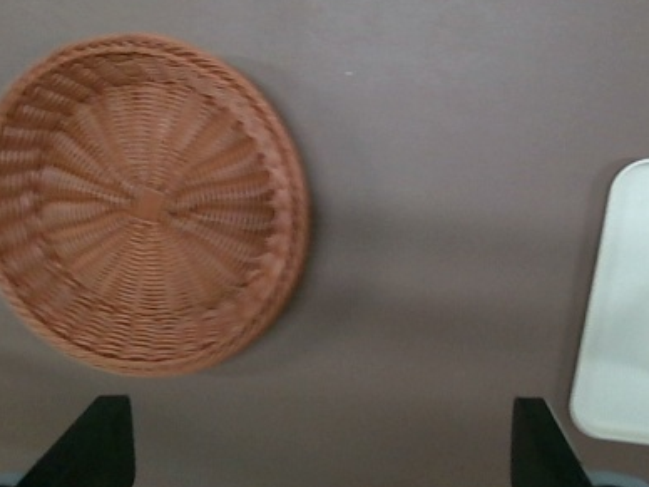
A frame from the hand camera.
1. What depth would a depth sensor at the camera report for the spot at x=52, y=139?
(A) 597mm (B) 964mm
A
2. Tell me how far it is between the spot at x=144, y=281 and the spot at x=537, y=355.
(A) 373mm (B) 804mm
A
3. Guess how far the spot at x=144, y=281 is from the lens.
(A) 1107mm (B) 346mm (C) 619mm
C
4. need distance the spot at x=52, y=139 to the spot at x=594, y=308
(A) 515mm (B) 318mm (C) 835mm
A
